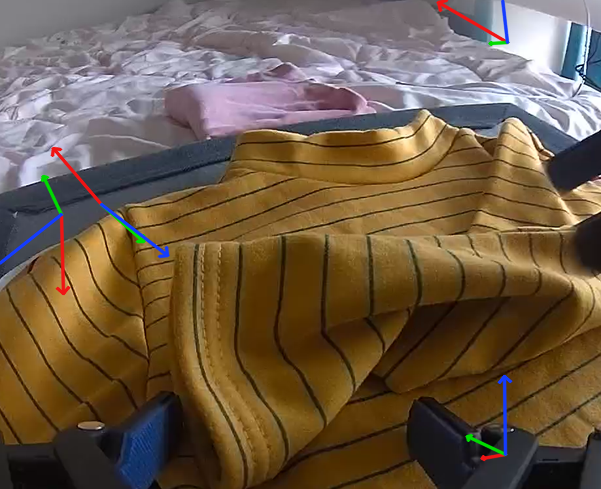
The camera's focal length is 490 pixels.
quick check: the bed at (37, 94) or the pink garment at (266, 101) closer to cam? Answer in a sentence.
Measured from the camera, the closer of the bed at (37, 94) and the pink garment at (266, 101) is the pink garment.
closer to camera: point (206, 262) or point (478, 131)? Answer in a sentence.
Out of point (206, 262) and point (478, 131), closest to the camera is point (206, 262).
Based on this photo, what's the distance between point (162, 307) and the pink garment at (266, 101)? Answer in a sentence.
In the real scene, point (162, 307) and the pink garment at (266, 101) are separated by 35.5 cm, point to point.
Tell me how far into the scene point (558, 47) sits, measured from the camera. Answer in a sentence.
As far as I can tell, point (558, 47) is 121.3 cm from the camera.
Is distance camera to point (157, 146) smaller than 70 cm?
yes
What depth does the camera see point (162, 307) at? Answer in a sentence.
Point (162, 307) has a depth from the camera of 20.4 cm.
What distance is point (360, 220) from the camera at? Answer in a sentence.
Relative to the camera, point (360, 220) sits at a depth of 25.7 cm.
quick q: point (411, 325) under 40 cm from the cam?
yes
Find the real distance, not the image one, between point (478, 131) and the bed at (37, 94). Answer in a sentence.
The segment joining point (478, 131) and the bed at (37, 94) has a length of 83.0 cm.
